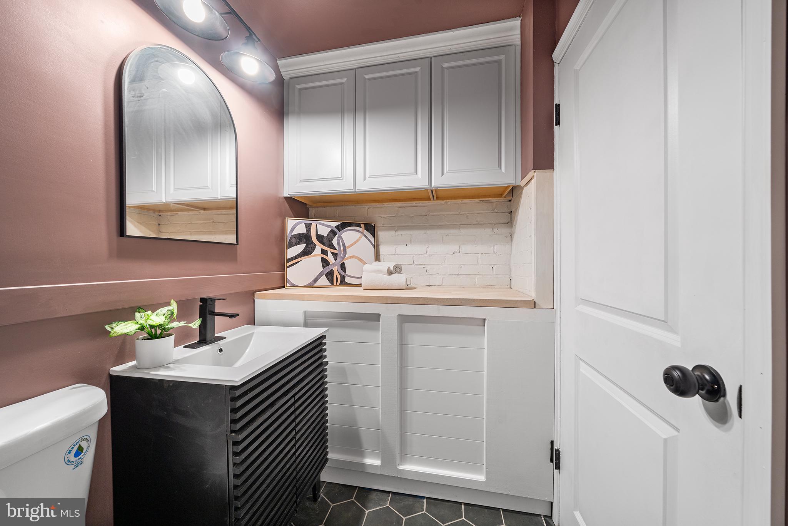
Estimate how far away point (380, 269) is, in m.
1.670
